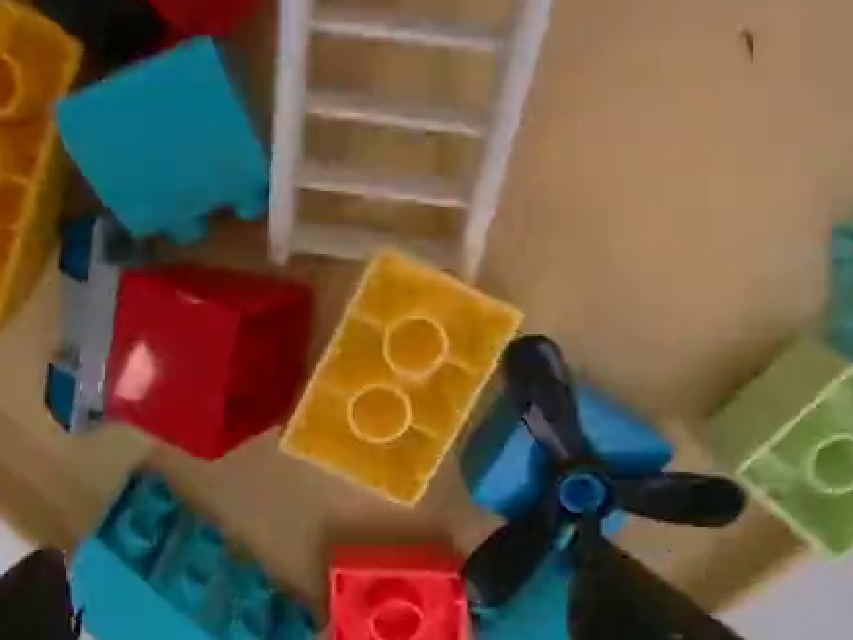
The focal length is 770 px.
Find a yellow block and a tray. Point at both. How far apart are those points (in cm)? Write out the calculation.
Yellow block: at (420, 338), depth ≈ 15.3 cm
Tray: at (727, 104), depth ≈ 16.0 cm
Offset in the image plane ≈ 8.2 cm
Depth offset = 16.0 - 15.3 = 0.7 cm
Distance = sqrt(offset in the image plane^2 + depth offset^2) = sqrt(8.2^2 + 0.7^2) = 8.2 cm
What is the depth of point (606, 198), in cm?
16.6
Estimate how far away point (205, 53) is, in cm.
13.4
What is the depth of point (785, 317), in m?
0.17
